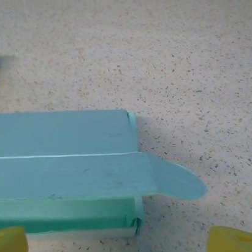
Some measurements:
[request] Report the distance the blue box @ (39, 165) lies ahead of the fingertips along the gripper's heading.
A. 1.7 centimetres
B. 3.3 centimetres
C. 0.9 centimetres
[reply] B.
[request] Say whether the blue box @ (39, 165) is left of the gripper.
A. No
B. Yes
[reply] B.
